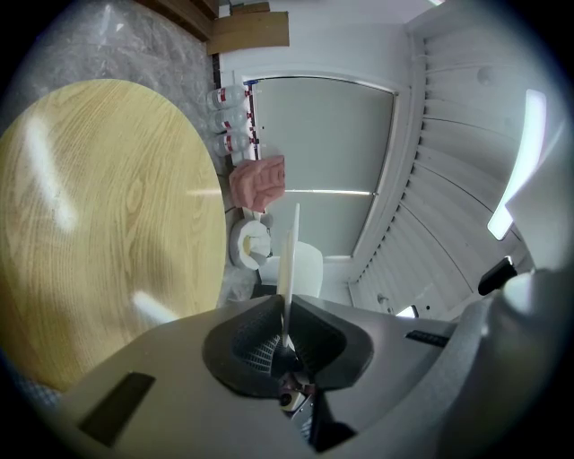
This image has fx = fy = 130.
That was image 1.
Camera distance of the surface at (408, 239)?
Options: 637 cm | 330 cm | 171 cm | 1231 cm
171 cm
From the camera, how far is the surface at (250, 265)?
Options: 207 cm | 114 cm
207 cm
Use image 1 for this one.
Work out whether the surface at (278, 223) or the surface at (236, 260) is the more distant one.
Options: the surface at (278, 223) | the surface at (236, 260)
the surface at (278, 223)
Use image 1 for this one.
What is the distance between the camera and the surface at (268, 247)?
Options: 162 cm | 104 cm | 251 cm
251 cm
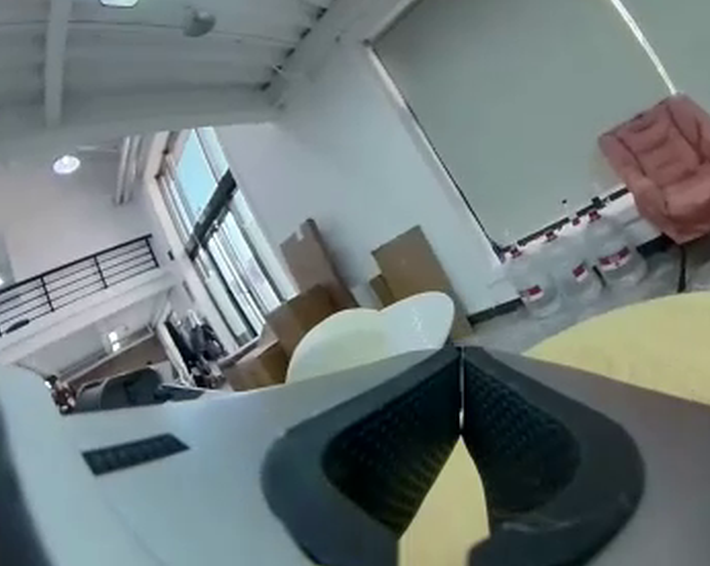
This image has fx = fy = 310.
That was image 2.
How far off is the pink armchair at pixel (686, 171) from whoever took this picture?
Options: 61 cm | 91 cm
91 cm
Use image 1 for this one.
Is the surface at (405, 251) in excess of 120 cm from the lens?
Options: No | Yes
Yes
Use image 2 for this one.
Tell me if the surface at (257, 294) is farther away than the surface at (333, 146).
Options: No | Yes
Yes
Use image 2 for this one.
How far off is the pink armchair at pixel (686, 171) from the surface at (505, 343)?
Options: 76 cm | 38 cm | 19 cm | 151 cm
151 cm
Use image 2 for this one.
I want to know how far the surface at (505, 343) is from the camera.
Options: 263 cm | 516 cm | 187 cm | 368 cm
187 cm
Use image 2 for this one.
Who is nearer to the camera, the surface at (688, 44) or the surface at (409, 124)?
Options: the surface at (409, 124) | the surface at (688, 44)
the surface at (688, 44)
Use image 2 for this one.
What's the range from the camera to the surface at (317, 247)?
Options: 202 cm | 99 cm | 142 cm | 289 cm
289 cm
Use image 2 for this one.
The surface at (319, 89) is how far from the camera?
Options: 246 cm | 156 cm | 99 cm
246 cm
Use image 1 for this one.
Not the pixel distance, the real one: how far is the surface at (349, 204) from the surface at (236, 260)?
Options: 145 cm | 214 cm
214 cm
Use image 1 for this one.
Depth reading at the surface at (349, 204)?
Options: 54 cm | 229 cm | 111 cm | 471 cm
229 cm
